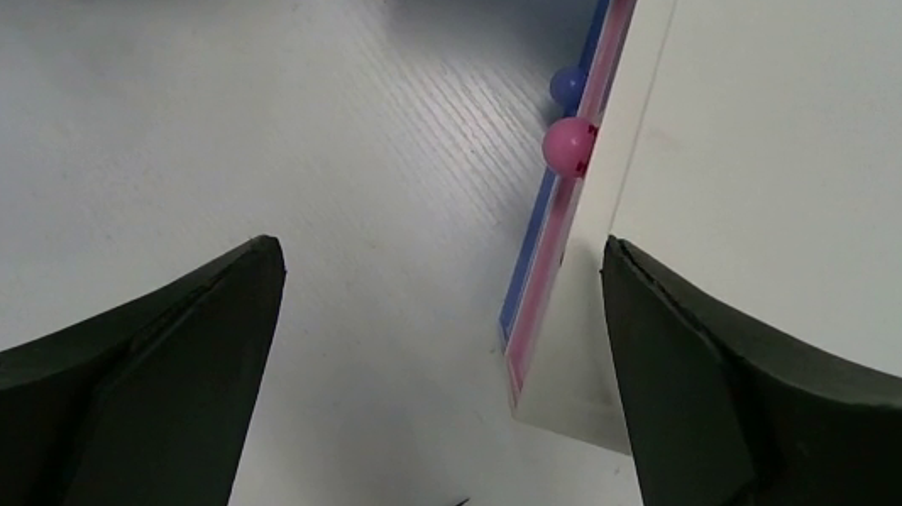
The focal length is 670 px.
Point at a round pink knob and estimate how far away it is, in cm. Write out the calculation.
Pixel: (567, 146)
Endpoints: (559, 175), (575, 118)
Apparent size = √((575 - 559)² + (175 - 118)²) = 59 px
Actual size ≈ 1.8 cm
Depth = focal length · actual size / apparent size = 670 · 1.8 / 59 = 20.4 cm
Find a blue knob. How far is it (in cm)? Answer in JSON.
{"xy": [567, 83], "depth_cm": 28.5}
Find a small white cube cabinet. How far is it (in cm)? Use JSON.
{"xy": [825, 70], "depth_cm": 16.9}
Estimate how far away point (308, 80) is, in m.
0.33
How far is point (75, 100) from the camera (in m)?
0.33
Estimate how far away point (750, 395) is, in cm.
7.2
